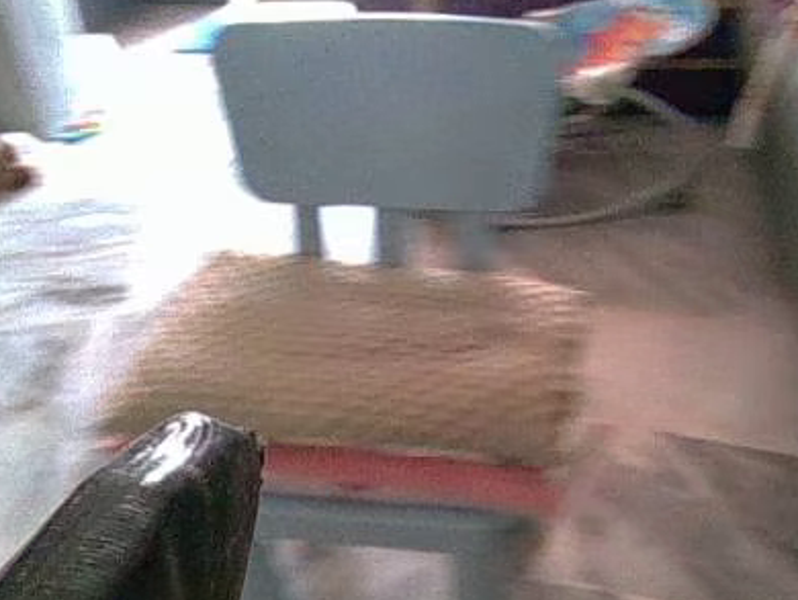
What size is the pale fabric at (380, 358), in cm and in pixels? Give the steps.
True span: about 43.2 cm
Edges: (148, 341), (580, 374)
Span in the image = sqrt((580 - 148)^2 + (374 - 341)^2) = 433 px
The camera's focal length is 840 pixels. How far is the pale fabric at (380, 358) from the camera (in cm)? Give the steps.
Distance from the camera = focal length * true span / span in the image = 840 * 43.2 / 433 = 83.8 cm
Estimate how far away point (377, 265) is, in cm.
93.4
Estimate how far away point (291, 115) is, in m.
0.88
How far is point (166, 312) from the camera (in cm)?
89.0
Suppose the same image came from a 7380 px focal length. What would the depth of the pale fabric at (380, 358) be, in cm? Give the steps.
Distance from the camera = focal length * true span / span in the image = 7380 * 43.2 / 433 = 736.3 cm
